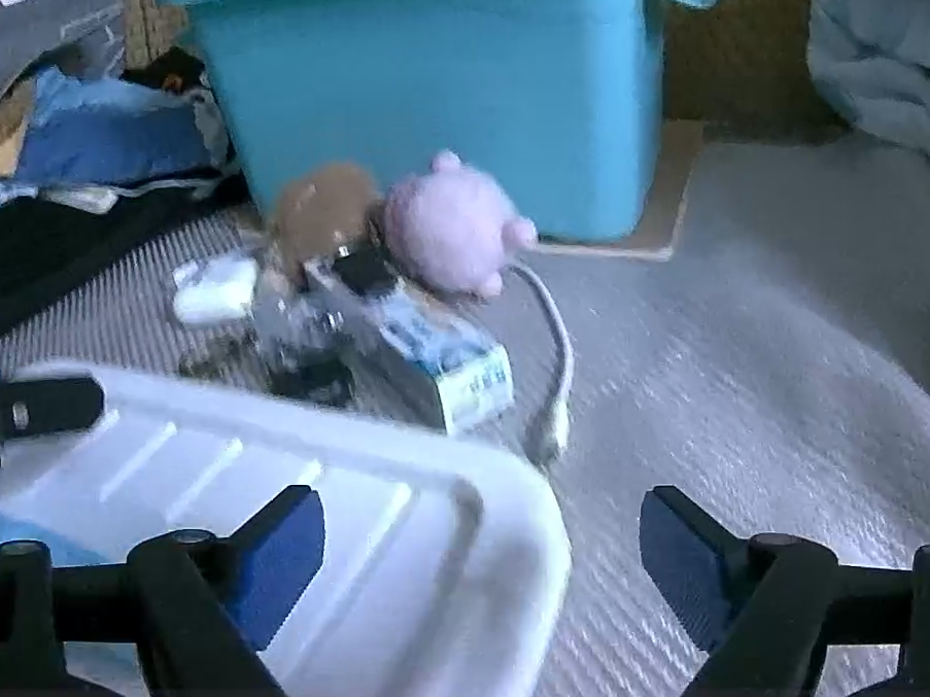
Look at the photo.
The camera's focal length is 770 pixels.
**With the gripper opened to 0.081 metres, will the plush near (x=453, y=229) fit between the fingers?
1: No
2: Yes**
2

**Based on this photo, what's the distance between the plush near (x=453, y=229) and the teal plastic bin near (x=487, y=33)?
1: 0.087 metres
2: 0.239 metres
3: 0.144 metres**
1

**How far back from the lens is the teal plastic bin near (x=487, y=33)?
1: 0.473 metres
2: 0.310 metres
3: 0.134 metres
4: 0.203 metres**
2

